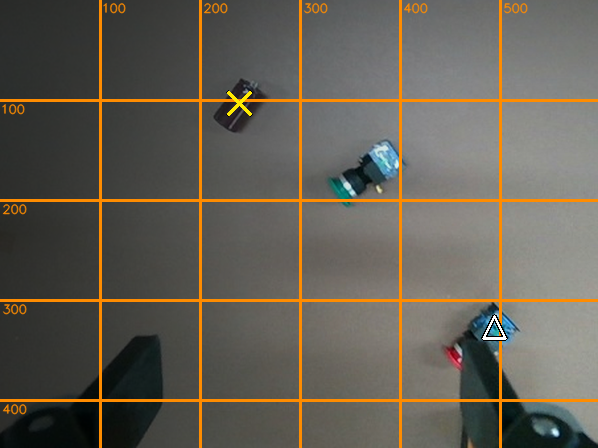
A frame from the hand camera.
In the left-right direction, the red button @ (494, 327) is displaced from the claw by 0.169 metres right.
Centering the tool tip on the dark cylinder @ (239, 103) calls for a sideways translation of 0.099 metres left.
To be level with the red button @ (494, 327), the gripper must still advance 0.363 metres.
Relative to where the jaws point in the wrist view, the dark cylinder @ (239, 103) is 0.080 metres up.
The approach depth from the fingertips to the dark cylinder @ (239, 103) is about 0.378 metres.
